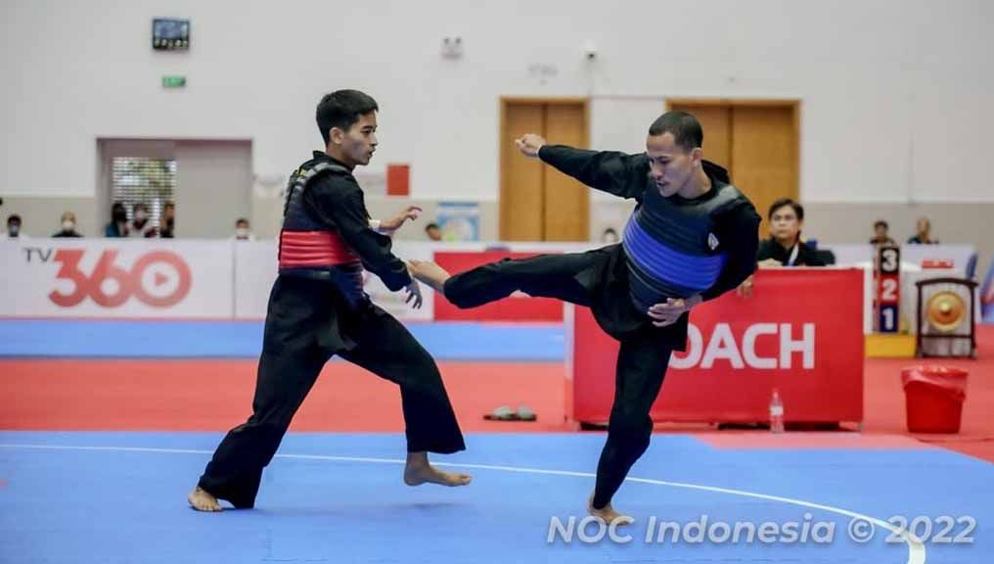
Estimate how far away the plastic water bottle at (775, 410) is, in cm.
903.9
